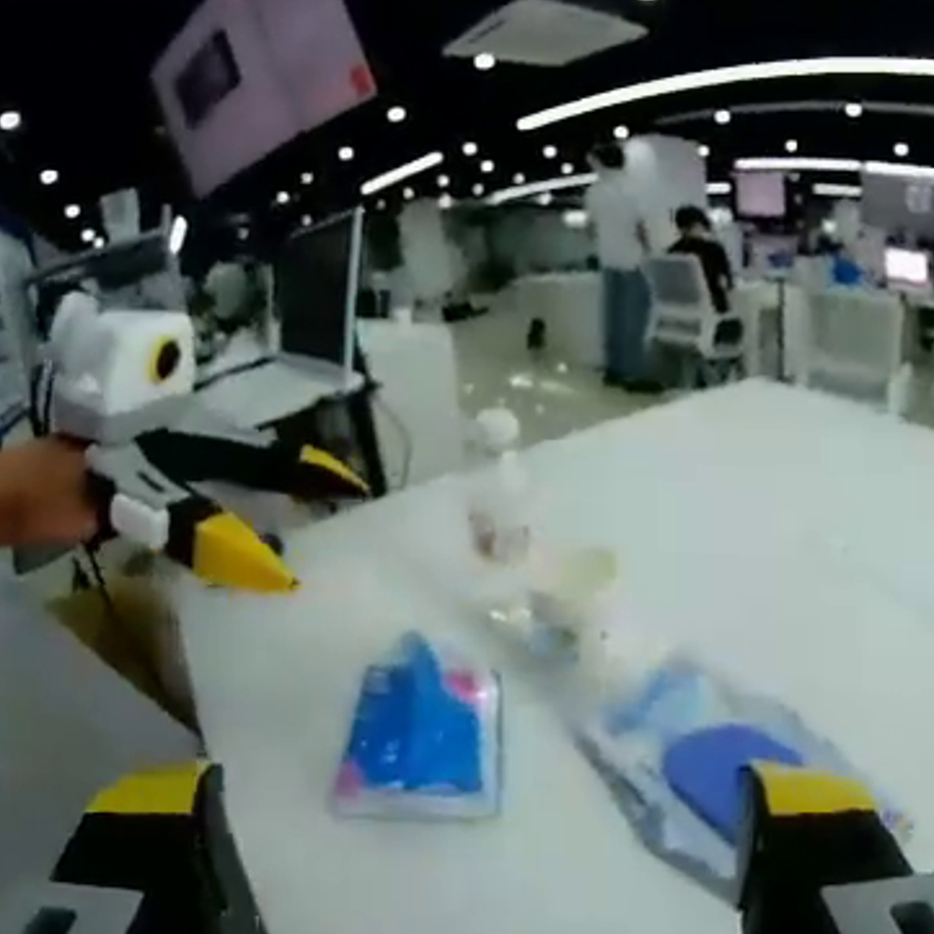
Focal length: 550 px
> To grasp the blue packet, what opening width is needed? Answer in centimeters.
Around 10.3 cm across.
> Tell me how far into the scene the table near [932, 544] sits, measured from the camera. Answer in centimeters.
Somewhere near 46.9 cm.
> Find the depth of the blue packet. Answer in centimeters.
Roughly 33.4 cm from the viewpoint.
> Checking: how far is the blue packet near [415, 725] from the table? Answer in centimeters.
My estimate is 58.9 cm.
